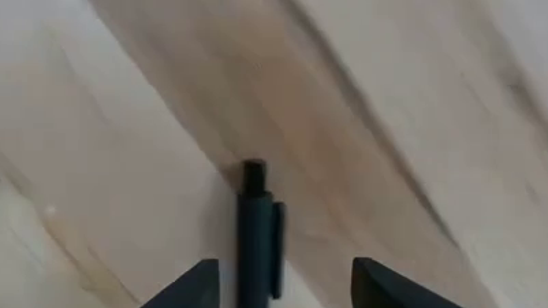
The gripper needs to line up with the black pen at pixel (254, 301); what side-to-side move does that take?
8 millimeters to the left
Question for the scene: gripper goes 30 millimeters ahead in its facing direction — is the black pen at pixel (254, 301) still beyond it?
nope
